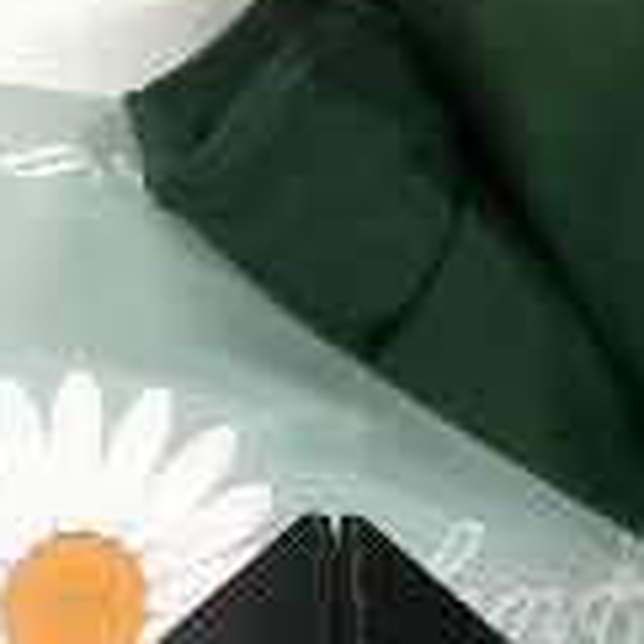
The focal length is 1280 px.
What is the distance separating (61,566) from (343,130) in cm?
13.9

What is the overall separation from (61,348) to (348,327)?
0.264ft

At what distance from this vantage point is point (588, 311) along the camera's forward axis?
381 millimetres

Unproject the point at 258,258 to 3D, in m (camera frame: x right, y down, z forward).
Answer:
(-0.017, -0.017, 0.347)

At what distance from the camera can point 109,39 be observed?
33.6cm

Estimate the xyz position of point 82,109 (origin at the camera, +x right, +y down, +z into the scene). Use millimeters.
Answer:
(-61, -55, 332)

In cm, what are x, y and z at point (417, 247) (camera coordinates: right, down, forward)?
(2.7, -2.1, 36.5)

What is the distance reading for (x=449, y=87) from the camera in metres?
0.37

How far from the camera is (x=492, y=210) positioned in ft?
1.23

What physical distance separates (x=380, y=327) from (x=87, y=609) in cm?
11.1

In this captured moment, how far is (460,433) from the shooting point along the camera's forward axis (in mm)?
374

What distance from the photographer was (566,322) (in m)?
0.39

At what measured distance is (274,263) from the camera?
0.35m

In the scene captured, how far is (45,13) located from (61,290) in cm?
7.0

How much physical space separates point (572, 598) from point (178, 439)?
0.14m

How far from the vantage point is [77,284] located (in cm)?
32.8

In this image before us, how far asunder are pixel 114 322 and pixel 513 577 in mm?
143

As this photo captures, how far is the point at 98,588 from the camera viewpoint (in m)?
0.33
